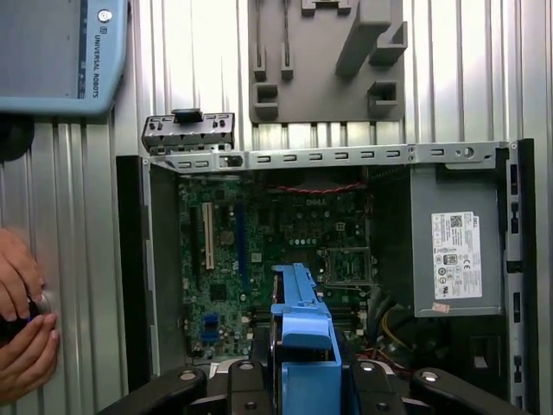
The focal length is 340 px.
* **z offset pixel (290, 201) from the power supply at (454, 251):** 0.142 m
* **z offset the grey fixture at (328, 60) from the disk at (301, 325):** 0.326 m
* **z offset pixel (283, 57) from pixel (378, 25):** 0.116 m
